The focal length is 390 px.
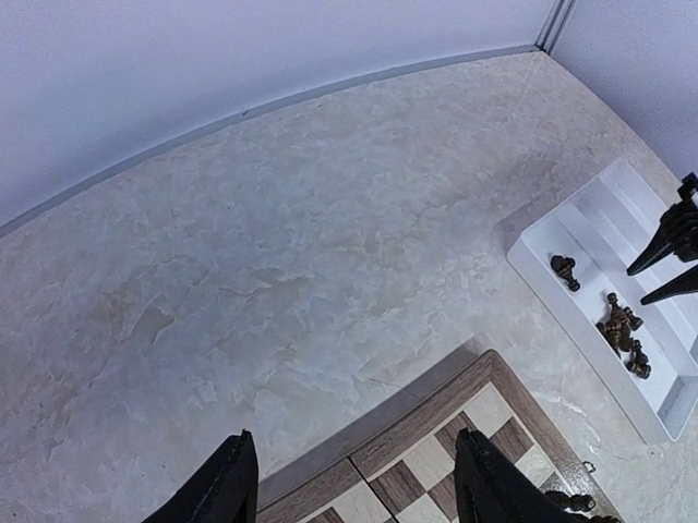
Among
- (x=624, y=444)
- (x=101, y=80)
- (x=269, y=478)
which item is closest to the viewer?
(x=269, y=478)

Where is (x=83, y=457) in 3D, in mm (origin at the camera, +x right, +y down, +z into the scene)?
(-219, 160, 235)

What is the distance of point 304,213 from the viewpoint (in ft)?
1.208

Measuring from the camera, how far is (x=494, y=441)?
0.834 ft

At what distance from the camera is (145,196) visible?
36.1cm

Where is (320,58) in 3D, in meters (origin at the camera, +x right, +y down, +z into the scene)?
(-0.039, -0.269, 0.459)

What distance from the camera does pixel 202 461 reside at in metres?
0.251

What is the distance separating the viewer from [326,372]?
296 millimetres

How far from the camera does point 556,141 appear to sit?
47.5cm

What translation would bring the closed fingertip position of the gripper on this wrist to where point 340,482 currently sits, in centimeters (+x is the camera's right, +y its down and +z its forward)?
(-0.8, 9.9, 13.9)

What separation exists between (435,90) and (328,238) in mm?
288

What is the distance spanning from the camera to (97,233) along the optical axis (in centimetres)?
33.5

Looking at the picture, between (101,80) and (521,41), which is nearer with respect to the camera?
(101,80)

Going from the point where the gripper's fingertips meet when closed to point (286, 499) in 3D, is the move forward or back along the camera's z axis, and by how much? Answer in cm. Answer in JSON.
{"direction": "forward", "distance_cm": 13.0}

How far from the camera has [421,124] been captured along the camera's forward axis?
1.476 feet

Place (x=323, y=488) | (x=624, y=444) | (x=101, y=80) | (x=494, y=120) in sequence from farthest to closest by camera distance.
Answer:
(x=494, y=120) → (x=101, y=80) → (x=624, y=444) → (x=323, y=488)

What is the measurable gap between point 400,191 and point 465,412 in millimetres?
228

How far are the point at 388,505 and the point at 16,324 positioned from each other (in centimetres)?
37.4

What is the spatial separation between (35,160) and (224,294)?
0.289m

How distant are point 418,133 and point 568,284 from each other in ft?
0.803

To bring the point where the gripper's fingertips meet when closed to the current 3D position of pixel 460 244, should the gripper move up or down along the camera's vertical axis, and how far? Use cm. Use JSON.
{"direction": "up", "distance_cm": 6.8}

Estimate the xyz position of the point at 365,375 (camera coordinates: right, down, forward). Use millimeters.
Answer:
(13, 90, 298)

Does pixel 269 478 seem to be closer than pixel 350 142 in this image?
Yes

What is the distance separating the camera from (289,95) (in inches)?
19.02

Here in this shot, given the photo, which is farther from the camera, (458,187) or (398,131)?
(398,131)

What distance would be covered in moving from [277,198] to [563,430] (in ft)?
1.142

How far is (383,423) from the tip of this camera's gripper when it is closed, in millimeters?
201
